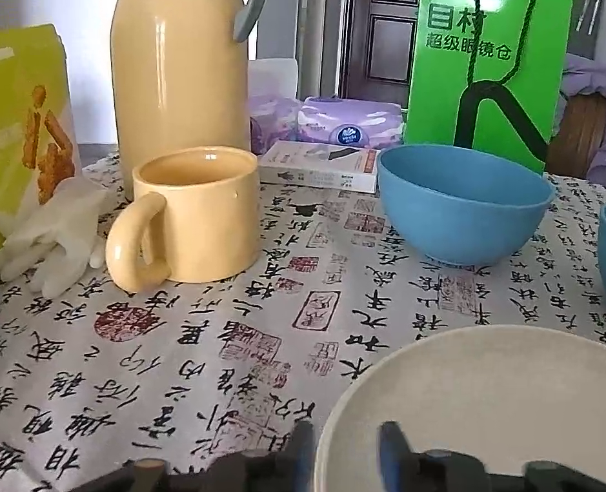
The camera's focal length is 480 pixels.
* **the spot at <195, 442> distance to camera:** 0.214 meters
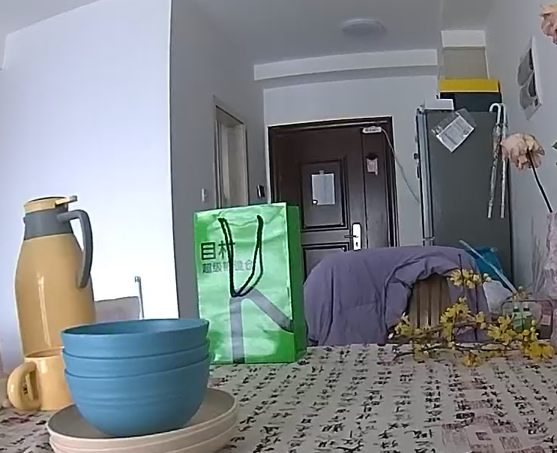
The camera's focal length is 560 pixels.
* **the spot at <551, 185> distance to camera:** 2.325 meters
